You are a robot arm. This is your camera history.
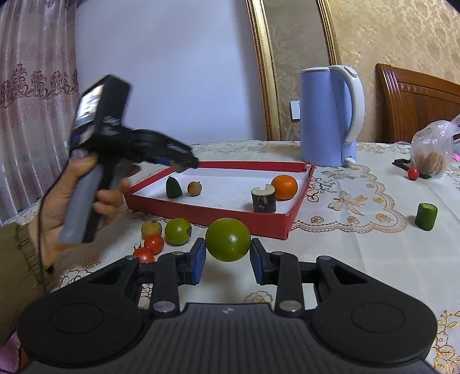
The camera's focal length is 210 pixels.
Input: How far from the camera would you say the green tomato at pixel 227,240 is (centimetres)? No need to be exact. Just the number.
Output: 13
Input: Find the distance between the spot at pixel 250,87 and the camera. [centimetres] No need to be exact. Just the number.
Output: 101
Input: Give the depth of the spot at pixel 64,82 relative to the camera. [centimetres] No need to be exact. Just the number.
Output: 103
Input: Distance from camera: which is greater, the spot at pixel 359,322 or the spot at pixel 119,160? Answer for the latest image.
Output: spot at pixel 119,160
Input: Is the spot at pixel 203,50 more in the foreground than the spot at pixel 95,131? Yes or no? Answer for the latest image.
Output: no
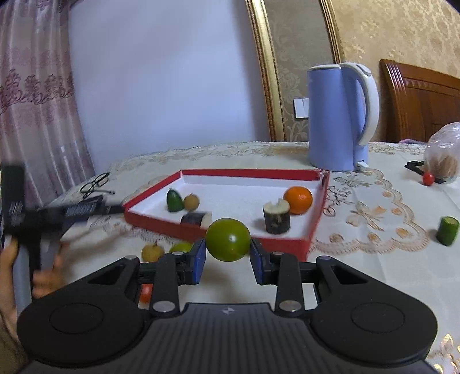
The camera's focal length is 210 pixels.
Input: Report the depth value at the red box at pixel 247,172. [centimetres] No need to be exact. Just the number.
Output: 41
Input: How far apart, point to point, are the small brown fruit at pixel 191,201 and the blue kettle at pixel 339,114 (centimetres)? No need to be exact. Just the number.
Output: 34
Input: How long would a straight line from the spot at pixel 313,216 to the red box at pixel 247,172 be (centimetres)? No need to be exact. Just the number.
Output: 17
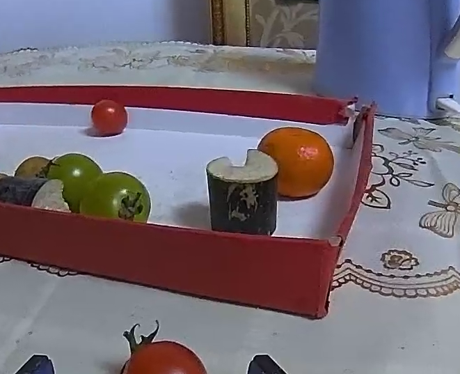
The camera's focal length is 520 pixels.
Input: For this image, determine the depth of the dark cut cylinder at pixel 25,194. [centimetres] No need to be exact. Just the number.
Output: 23
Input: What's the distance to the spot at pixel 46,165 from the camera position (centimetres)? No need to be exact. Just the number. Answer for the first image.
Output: 96
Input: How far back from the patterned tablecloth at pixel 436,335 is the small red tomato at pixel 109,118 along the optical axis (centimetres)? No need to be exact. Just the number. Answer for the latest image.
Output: 19
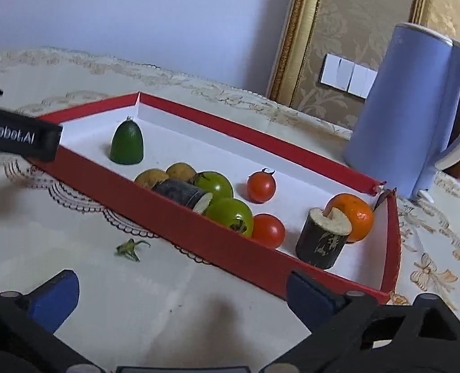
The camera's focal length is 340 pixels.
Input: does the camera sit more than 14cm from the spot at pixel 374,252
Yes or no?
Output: yes
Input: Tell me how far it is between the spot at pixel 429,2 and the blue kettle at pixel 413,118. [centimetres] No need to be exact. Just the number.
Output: 70
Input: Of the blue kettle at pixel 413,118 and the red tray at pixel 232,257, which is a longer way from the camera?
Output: blue kettle
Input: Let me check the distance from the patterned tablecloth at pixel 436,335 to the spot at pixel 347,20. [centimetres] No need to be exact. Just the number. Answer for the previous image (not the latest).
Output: 32
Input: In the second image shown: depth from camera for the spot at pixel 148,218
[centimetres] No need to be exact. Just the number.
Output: 30
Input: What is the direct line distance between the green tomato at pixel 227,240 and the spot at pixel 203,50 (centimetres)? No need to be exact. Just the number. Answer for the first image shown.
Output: 115
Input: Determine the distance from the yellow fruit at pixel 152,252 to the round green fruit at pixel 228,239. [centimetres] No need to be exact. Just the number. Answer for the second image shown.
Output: 15
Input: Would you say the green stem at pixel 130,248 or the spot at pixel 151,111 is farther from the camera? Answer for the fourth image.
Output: spot at pixel 151,111
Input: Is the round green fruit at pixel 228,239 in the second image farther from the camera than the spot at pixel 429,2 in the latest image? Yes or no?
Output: no
